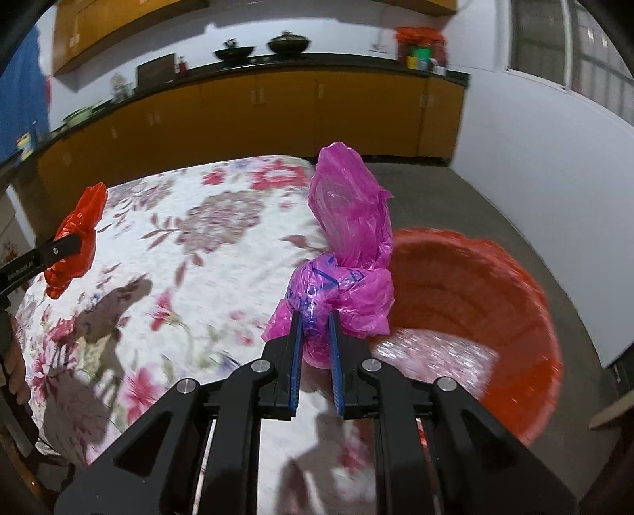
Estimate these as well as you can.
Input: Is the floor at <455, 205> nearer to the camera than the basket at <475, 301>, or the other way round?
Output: the basket
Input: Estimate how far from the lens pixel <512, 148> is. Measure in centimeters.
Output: around 106.5 cm
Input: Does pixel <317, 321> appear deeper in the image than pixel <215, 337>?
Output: no
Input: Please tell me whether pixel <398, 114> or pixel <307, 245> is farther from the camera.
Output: pixel <398, 114>
